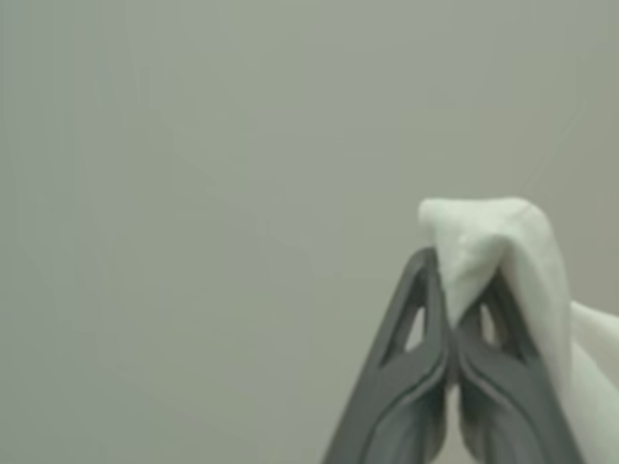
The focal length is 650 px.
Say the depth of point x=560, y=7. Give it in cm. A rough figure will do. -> Approximately 35 centimeters.
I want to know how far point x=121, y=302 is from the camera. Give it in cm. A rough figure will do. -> Somewhere near 40 centimeters.
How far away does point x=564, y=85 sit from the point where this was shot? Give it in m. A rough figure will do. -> About 0.35 meters.
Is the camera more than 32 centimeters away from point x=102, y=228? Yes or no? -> Yes
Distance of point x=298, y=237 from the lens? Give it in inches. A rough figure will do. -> Roughly 15 inches from the viewpoint.
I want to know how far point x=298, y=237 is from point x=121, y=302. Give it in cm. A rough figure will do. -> Straight line: 11 centimeters.
